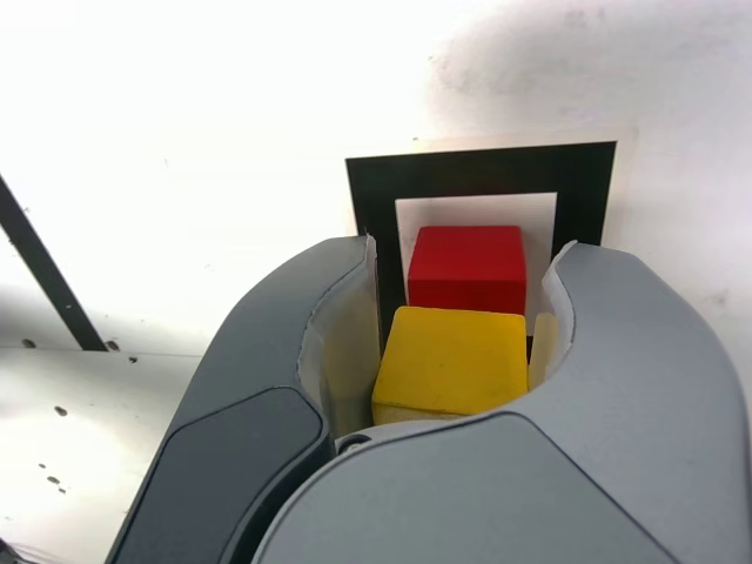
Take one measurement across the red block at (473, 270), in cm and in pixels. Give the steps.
Actual size: about 3.9 cm
Endpoints: (409, 270), (524, 270)
Size in the image = 524 - 409 = 115 px
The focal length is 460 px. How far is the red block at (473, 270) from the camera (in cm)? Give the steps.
Depth = focal length * actual size / size in the image = 460 * 3.9 / 115 = 15.6 cm
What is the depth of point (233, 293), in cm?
23.1
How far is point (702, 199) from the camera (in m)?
0.162
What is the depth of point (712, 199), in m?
0.161
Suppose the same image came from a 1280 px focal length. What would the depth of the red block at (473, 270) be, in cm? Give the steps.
Depth = focal length * actual size / size in the image = 1280 * 3.9 / 115 = 43.4 cm
